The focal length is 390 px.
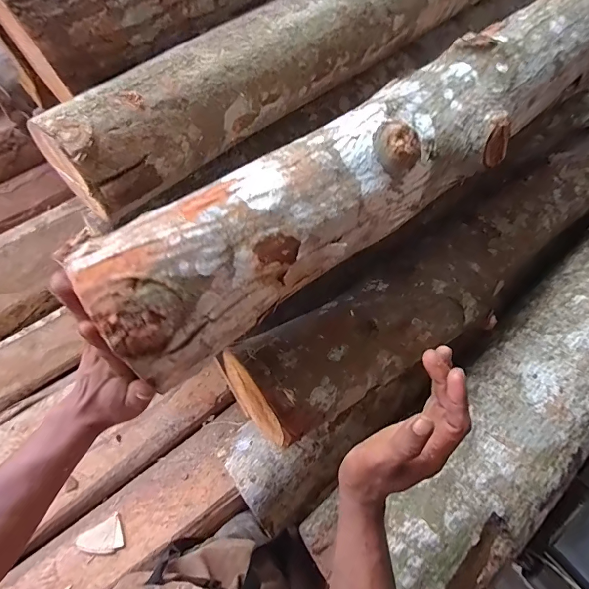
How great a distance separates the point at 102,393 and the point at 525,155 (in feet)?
2.972

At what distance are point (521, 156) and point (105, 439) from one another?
3.356 ft

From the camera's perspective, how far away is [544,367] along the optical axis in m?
0.598

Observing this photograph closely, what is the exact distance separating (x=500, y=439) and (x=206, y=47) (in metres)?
0.622

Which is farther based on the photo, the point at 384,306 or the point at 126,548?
the point at 126,548

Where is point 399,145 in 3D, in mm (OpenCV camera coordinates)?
(109, -154, 405)

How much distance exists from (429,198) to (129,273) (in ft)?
1.193

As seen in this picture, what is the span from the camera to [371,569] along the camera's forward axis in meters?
0.342

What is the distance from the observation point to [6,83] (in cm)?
75.1

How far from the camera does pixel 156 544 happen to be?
68.2cm

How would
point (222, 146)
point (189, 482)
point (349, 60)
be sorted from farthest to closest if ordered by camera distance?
1. point (189, 482)
2. point (349, 60)
3. point (222, 146)

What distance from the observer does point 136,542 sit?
2.240 ft

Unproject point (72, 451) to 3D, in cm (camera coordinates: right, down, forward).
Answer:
(-21.6, 15.3, 38.3)

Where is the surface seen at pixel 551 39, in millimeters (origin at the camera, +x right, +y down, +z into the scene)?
(356, -353, 544)

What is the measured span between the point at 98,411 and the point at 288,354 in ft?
0.716

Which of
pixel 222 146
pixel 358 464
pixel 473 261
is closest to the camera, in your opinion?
pixel 358 464

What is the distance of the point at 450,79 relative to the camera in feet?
1.594

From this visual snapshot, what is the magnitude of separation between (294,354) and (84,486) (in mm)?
530

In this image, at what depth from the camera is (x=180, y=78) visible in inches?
16.35

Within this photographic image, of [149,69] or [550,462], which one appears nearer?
[149,69]

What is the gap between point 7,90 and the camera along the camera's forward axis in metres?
0.758

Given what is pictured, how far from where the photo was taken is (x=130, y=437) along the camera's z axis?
2.508ft

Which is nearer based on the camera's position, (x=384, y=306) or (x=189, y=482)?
(x=384, y=306)
